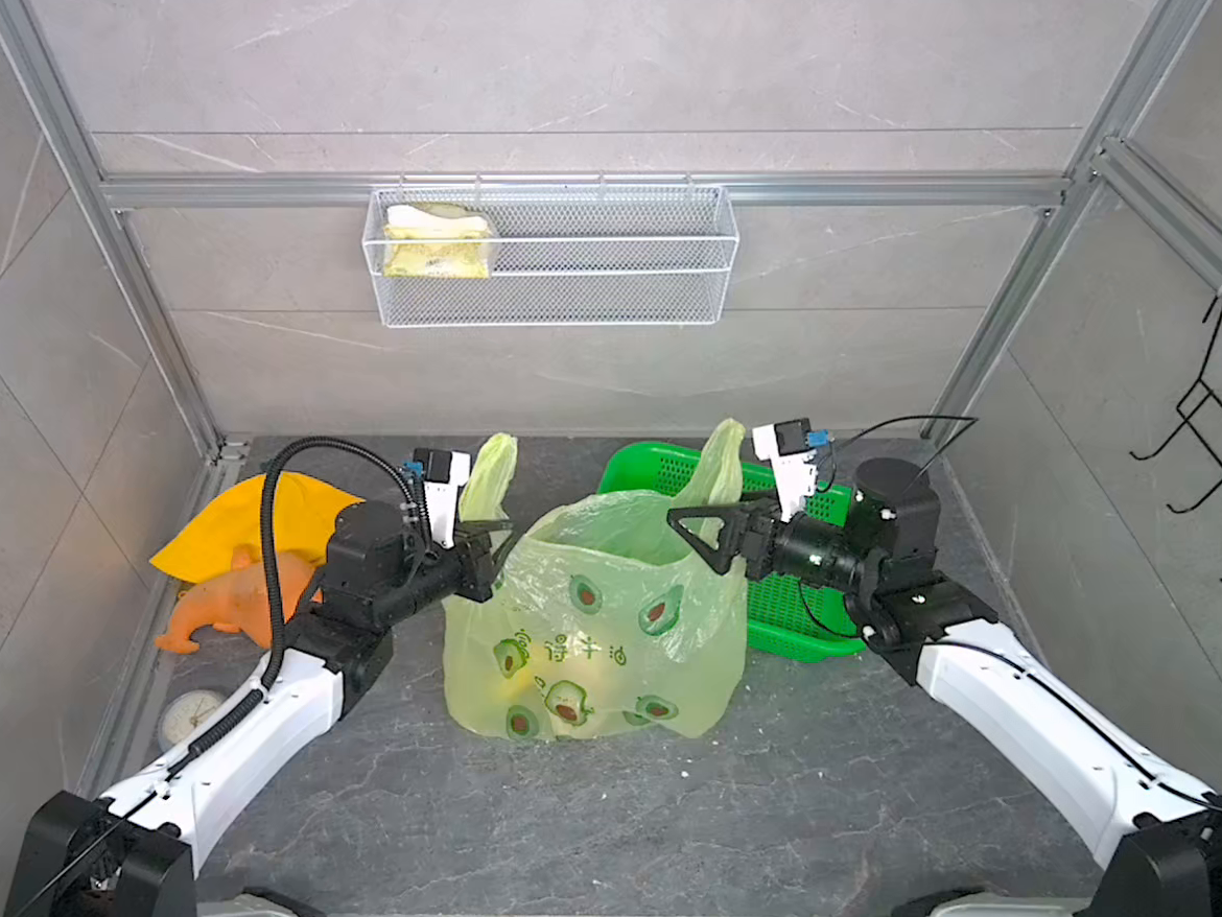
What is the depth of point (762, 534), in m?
0.681
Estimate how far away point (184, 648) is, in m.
0.986
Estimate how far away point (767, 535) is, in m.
0.680
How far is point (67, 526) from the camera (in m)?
0.909
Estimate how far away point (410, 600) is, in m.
0.685
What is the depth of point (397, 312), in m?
0.978
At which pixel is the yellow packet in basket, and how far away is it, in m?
(442, 249), 0.884 m
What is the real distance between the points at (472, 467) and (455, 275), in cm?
28.5
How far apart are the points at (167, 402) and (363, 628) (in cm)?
69.8
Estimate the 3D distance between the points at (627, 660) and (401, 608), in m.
0.242
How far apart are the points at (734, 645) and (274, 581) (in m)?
0.462
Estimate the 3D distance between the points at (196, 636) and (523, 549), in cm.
49.8
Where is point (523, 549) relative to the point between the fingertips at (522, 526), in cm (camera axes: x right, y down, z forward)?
0.1, 2.4, -0.8
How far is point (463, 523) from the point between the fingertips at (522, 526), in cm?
7.9
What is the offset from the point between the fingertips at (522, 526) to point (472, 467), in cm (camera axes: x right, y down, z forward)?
-4.6, -5.9, -7.2
